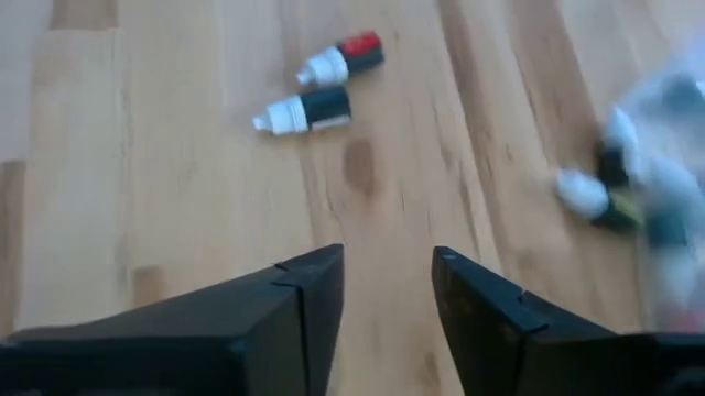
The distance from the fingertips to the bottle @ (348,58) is 117 mm.
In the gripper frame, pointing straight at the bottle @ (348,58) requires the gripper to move up.
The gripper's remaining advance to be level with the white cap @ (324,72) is 93 mm.
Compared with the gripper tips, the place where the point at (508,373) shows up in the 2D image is lower.
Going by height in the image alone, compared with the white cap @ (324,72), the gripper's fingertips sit lower.
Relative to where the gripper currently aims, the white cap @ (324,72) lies 29 mm to the left and 53 mm up.
